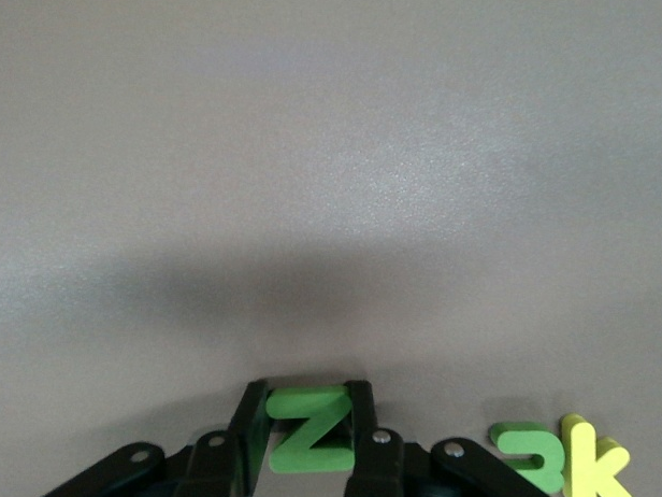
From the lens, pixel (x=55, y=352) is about 16 cm away.
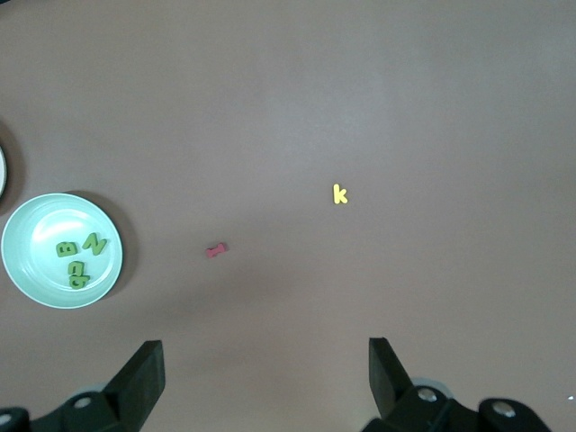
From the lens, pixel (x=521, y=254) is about 63 cm away.
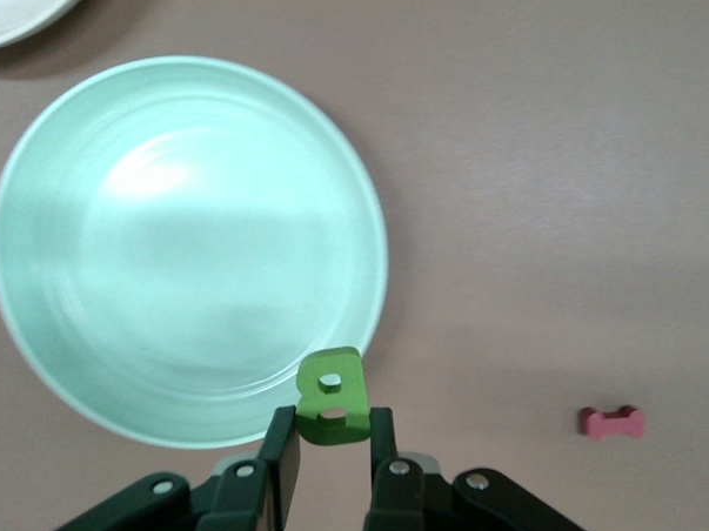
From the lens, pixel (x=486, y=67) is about 24 cm away.
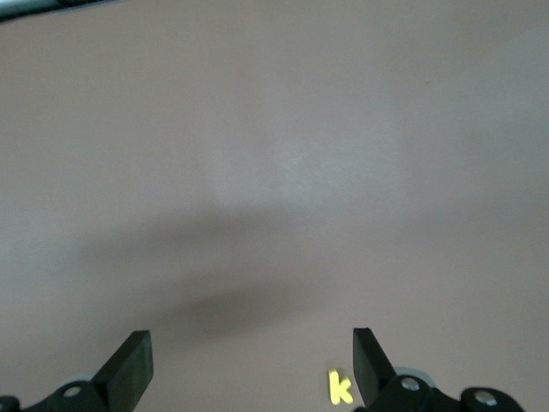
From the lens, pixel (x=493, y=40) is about 35 cm away.
